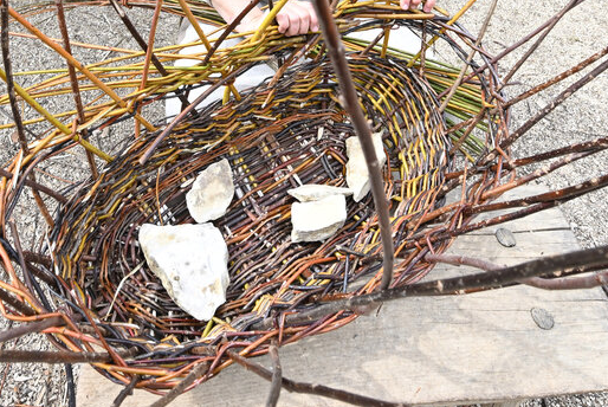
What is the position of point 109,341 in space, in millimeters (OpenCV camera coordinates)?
(-220, 156, 580)

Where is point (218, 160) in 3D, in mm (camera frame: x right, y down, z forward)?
(-161, -81, 957)

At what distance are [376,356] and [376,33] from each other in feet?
2.79

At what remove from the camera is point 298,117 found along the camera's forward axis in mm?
987

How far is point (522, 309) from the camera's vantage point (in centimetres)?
75

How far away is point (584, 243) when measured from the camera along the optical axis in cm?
119

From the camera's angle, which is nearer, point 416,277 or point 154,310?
point 416,277

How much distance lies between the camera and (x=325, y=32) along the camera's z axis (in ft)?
0.93

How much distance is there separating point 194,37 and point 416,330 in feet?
2.86

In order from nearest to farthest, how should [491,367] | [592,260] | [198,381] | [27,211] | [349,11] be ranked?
1. [592,260]
2. [198,381]
3. [491,367]
4. [349,11]
5. [27,211]

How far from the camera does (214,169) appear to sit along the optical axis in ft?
2.96

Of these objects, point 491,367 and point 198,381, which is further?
point 491,367

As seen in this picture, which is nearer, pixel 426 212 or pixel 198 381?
pixel 198 381

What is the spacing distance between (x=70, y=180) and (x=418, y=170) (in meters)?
0.91

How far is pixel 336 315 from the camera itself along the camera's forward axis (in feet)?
1.90

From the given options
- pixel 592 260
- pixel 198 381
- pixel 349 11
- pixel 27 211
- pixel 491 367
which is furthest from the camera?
pixel 27 211

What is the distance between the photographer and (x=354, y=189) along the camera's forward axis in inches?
35.2

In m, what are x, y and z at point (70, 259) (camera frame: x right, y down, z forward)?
(-0.33, 0.08, 0.71)

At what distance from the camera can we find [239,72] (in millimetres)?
838

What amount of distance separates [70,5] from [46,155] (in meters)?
0.68

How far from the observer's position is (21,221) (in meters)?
1.21

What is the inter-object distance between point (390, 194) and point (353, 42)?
0.32 m

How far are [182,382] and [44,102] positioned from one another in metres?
1.28
